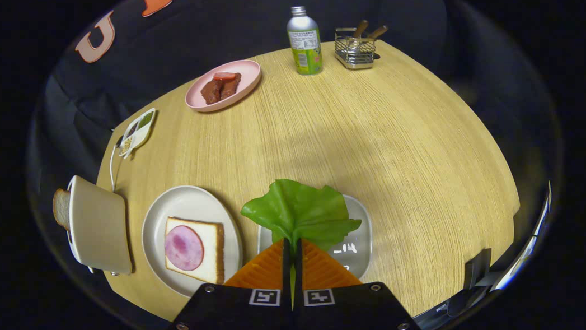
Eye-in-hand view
Q1. So how far is the grey tray at (358, 238) from the pink plate at (244, 73)? Use inches.
A1. 19.4 inches.

Q2. By how much does the camera's distance to the spot at pixel (210, 162) exceed its distance to the spot at pixel (333, 289)? Use inches.
A2. 9.2 inches.

Q3. Report the depth difference of the pink plate at (244, 73) with respect to the grey tray at (358, 238). Use inches.
A3. 9.1 inches.

Q4. Need depth of the spot at pixel (385, 209) from the camera. Use inches.
A4. 8.1 inches.

Q5. Which is the more distant of the spot at pixel (191, 119) and the spot at pixel (186, 154)?
A5. The spot at pixel (191, 119).

Q6. What's the distance to the spot at pixel (355, 89) from the camera position? Use inches.
A6. 12.7 inches.

Q7. Taking depth into account, what's the distance between the spot at pixel (210, 162) and the spot at pixel (191, 119)? Use inches.
A7. 6.9 inches.

Q8. How much distance separates the camera from the spot at pixel (318, 77)? Use inches.
A8. 14.2 inches.

